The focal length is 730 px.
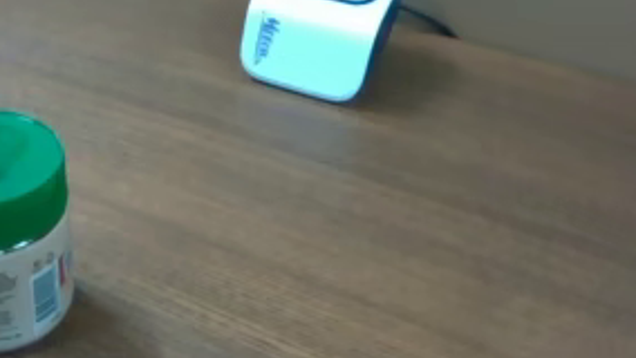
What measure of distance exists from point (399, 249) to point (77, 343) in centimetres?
17.4

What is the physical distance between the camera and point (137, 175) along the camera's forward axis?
406 mm

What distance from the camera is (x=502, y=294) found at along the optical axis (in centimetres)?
37.9

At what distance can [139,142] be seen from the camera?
0.433 meters

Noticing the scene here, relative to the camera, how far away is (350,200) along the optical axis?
422 millimetres

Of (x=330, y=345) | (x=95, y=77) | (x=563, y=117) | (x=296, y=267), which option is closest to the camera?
(x=330, y=345)

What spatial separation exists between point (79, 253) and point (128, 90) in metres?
0.167

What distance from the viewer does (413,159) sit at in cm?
46.6

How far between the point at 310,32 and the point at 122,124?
0.139m

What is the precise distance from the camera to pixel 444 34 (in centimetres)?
63.2

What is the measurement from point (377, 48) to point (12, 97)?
0.247m

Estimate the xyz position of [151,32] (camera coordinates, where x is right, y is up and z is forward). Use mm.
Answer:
(-131, 115, 556)

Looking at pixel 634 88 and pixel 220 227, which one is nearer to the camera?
pixel 220 227

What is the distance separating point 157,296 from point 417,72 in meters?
0.306

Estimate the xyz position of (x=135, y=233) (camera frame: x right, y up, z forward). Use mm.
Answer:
(-95, -28, 366)

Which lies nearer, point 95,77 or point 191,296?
point 191,296

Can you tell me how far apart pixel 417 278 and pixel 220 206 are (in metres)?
0.109

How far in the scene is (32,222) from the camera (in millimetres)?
255

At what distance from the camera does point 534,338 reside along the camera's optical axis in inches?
14.09

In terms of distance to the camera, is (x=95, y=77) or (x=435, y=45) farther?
(x=435, y=45)

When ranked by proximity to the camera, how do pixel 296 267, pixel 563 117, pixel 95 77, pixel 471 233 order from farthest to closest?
pixel 563 117 → pixel 95 77 → pixel 471 233 → pixel 296 267

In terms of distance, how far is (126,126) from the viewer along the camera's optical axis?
0.445 meters

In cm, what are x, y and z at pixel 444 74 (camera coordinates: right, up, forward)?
(9.1, 7.8, 56.8)
